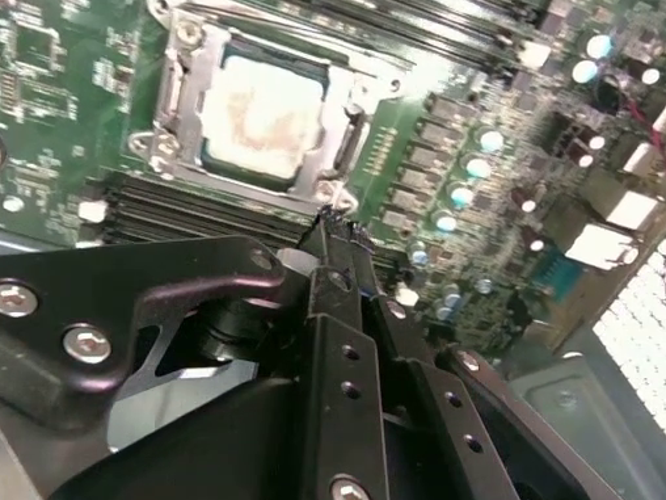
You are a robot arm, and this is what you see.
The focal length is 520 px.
Say how far the surface at (538,30) is from the surface at (584,353). Measure in m.
~0.137 m
Say how far the surface at (438,131) is from the surface at (657,194). Measure in m.
~0.091 m
Say how far the surface at (324,349) is from the surface at (144,474). Measure in m.
~0.037 m
